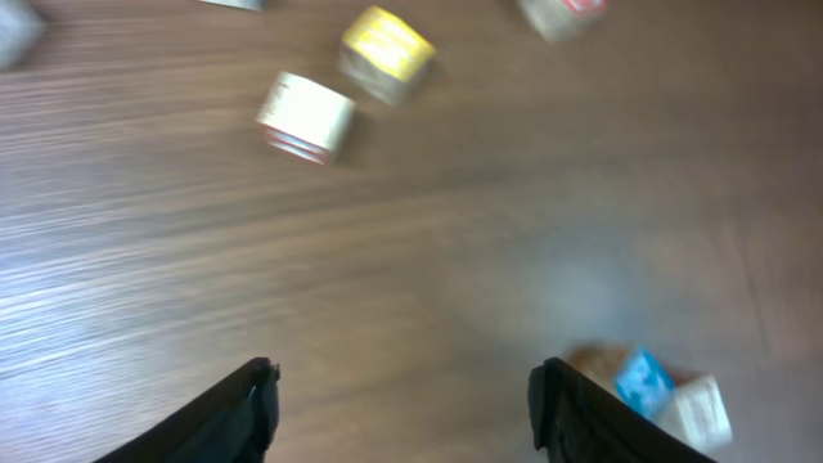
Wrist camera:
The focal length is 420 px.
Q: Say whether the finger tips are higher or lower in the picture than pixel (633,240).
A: lower
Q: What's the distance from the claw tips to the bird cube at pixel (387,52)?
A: ~18 centimeters
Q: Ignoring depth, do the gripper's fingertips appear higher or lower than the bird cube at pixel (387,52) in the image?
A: lower
